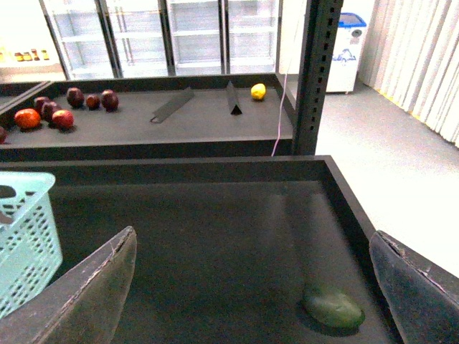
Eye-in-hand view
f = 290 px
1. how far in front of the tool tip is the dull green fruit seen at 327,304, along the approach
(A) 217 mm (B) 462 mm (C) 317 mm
A
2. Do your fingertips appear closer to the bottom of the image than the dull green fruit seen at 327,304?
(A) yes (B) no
B
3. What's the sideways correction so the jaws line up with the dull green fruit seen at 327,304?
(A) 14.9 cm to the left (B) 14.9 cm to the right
B
